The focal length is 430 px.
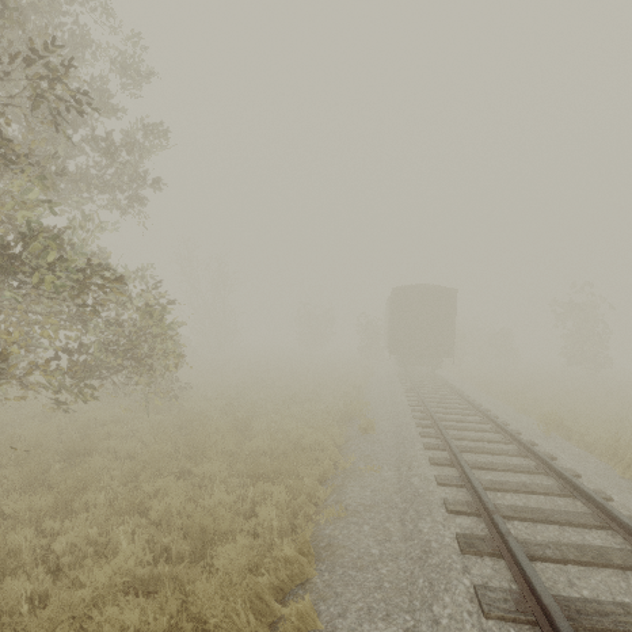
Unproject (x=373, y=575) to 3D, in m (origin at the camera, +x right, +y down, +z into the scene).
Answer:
(0.59, 2.63, 4.17)

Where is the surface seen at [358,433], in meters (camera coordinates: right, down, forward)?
(1.08, 2.96, 10.56)

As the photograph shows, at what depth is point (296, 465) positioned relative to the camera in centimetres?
824

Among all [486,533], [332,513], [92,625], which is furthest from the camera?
[332,513]

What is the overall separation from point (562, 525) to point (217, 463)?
5.29 meters

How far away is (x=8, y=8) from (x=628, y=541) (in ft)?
31.1

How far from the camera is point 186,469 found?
318 inches

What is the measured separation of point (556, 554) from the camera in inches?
171

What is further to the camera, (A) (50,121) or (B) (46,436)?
(B) (46,436)

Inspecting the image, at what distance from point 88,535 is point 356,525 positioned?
10.9 ft

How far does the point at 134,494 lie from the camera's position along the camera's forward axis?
6.45m

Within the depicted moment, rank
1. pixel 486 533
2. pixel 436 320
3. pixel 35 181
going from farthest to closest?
pixel 436 320 > pixel 486 533 > pixel 35 181

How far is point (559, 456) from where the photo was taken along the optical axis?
841cm

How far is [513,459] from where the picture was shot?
805 centimetres

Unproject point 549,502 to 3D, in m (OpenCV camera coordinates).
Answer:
(3.33, 2.67, 5.90)

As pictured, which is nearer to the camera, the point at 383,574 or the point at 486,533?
the point at 383,574

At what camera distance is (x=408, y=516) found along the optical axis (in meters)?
5.51

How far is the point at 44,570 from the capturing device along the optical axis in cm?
474

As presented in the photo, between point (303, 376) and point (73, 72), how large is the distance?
55.1 ft

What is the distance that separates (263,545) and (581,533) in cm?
391

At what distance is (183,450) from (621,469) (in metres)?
8.49

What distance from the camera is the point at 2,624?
12.7 ft

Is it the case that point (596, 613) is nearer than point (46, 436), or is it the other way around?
point (596, 613)
